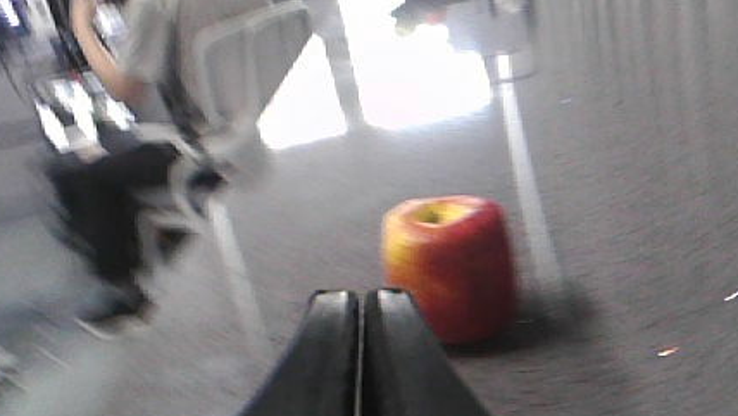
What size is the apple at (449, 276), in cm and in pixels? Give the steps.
Real size ≈ 7.2 cm
Edges: (440, 197), (457, 341)
Size in the image = √((457 − 440)² + (341 − 197)²) = 145 px
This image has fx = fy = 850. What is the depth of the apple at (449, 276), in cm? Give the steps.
Distance from the camera = focal length × real size / size in the image = 850 × 7.2 / 145 = 42.2 cm
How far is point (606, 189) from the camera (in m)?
0.581
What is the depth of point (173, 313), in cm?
55.1
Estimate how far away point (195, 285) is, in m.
0.590
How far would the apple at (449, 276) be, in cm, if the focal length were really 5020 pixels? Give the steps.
Distance from the camera = focal length × real size / size in the image = 5020 × 7.2 / 145 = 249.3 cm
